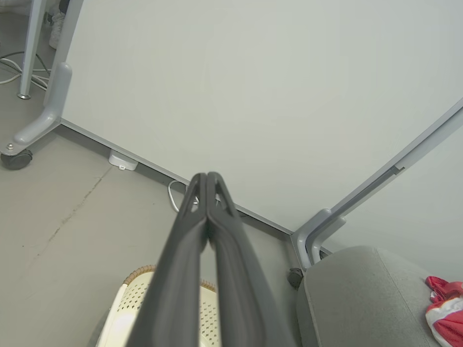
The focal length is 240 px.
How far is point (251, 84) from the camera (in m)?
0.644
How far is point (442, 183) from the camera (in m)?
0.787
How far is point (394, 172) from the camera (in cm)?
77.6
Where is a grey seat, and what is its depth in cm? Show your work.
Location: (363, 298)
Edges: (298, 296), (429, 296)
Span in pixels = 429 - 298 = 131 px
True span ~ 31.2 cm
Depth = focal length * true span / span in pixels = 240 * 31.2 / 131 = 57.2 cm
